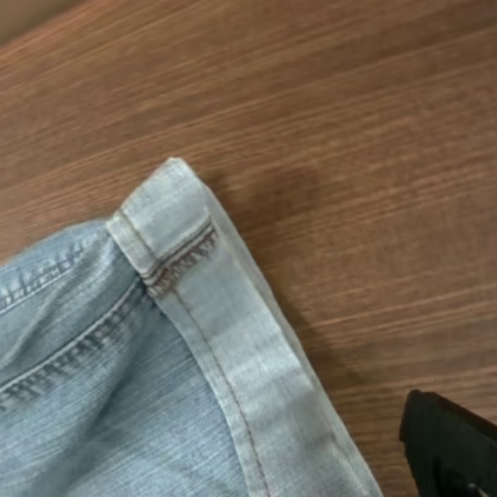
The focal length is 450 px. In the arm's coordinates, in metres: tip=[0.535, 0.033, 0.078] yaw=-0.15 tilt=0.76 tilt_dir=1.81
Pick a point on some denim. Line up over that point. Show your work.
Denim: pixel (120, 351)
Spot straight below the gripper: (271, 392)
Offset right in the image ~ -0.064 m
Offset up in the image ~ 0.016 m
Image right, in the arm's axes = (cos(yaw), sin(yaw)) = (cos(-0.15), sin(-0.15)) = (0.989, -0.149)
Image up, in the arm's axes = (-sin(yaw), cos(yaw)) = (0.149, 0.989)
Move = offset right * image right + offset up * image up = -0.064 * (0.989, -0.149) + 0.016 * (0.149, 0.989) = (-0.061, 0.025) m
Goal = tip + move = (0.535, 0.033) + (-0.061, 0.025) = (0.474, 0.058) m
Distance to move = sqrt((-0.061)**2 + 0.025**2) = 0.066 m
Lined up before moving (within 0.02 m)? 0.066 >= 0.02, so no
